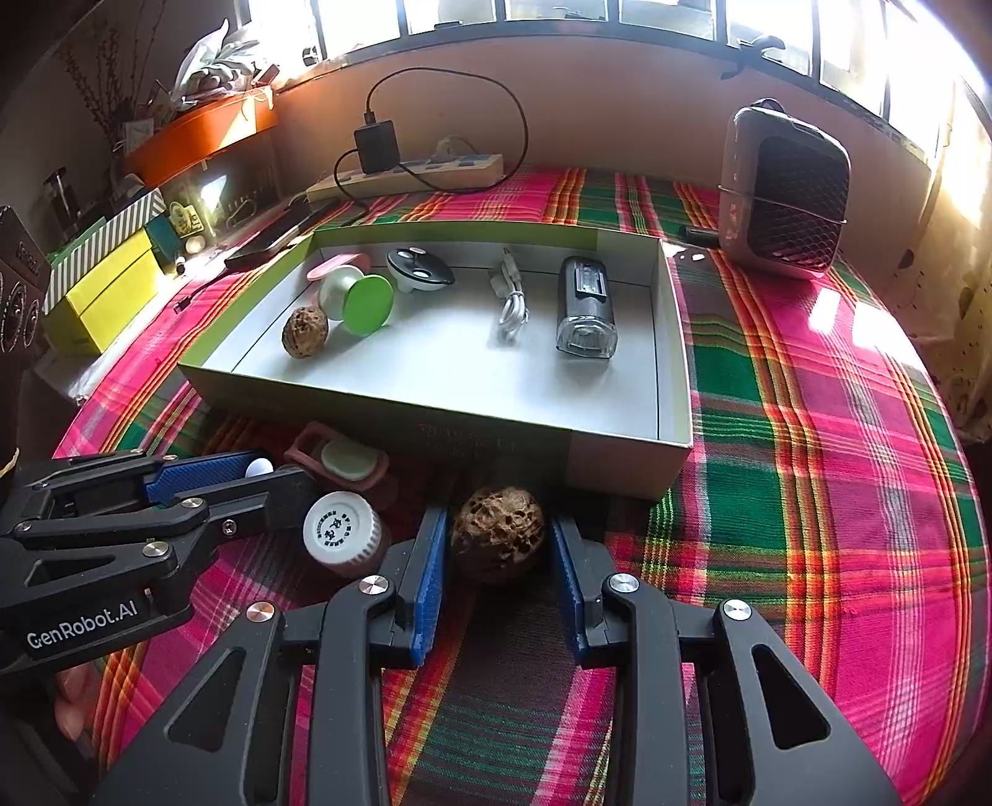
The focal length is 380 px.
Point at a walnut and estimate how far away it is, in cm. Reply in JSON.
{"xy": [304, 332], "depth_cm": 17.9}
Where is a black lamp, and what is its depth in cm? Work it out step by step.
Position in the image: (586, 307)
Endpoints: (561, 306), (613, 309)
Size in pixels = sqrt((613 - 561)^2 + (309 - 306)^2) = 52 px
True size ≈ 2.5 cm
Distance = focal length * true size / size in pixels = 380 * 2.5 / 52 = 18.3 cm
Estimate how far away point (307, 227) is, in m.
0.347
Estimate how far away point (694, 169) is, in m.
0.370
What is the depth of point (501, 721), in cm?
8.7
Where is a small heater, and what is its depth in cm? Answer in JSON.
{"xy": [785, 193], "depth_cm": 17.3}
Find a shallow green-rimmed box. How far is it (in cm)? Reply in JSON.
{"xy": [620, 459], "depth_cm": 11.3}
